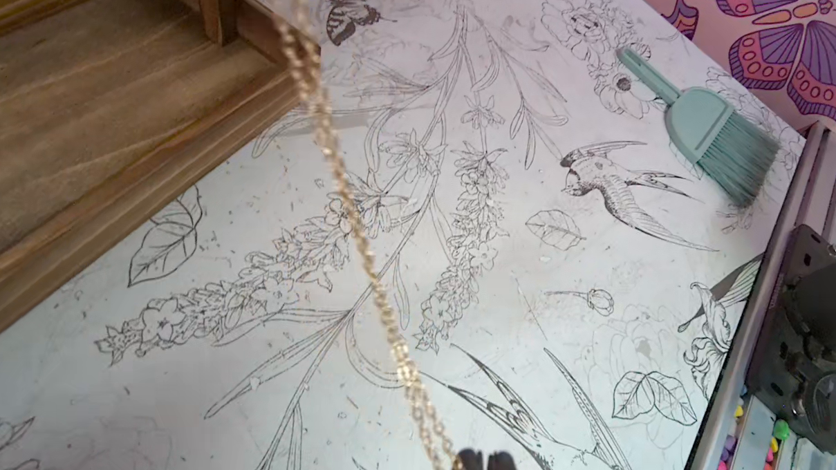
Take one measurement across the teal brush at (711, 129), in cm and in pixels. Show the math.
Real size ≈ 19.4 cm
Opposite edges: (625, 47), (764, 180)
Apparent size = sqrt((764 - 625)^2 + (180 - 47)^2) = 192 px
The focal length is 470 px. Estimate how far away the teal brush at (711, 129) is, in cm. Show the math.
Depth = focal length * real size / apparent size = 470 * 19.4 / 192 = 47.5 cm
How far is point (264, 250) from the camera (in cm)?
27.2
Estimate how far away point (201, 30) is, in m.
0.331
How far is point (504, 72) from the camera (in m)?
0.428
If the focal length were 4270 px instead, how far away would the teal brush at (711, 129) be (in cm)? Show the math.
Depth = focal length * real size / apparent size = 4270 * 19.4 / 192 = 431.4 cm
